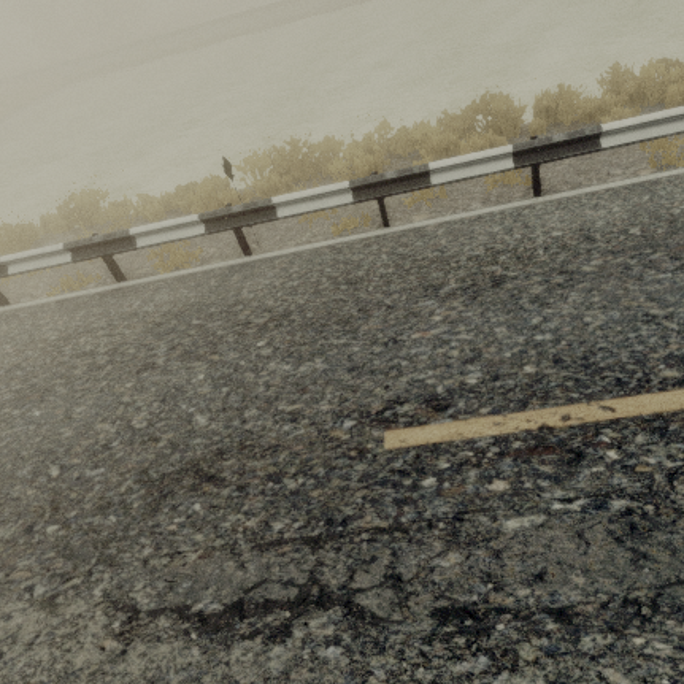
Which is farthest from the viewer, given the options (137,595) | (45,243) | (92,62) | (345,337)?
(92,62)

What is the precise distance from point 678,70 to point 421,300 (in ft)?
20.5

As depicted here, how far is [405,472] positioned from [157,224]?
496cm

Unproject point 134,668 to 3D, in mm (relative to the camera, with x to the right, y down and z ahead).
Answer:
(-1220, 1933, 3078)

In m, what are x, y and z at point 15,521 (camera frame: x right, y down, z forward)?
(-2.63, 1.45, 4.25)

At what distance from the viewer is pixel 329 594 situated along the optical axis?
3081mm

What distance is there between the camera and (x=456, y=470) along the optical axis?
11.4ft

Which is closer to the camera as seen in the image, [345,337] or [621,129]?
[345,337]

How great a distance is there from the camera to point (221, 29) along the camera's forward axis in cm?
3274

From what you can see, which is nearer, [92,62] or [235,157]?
[235,157]

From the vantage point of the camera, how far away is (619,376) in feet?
12.1

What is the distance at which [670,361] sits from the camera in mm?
3686

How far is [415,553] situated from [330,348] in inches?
88.4

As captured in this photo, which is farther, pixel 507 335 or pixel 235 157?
pixel 235 157

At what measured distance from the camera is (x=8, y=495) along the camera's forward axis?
4.50m

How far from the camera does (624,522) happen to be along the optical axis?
2904 mm

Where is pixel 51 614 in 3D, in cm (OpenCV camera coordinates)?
(-193, 182, 351)

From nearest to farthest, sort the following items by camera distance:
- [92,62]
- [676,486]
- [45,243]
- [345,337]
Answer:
[676,486] → [345,337] → [45,243] → [92,62]

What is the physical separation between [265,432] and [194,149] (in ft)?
43.4

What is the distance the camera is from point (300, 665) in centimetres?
283

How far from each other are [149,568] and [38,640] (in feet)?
2.48

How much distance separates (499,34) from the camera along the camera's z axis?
56.8ft

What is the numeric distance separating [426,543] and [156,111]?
882 inches
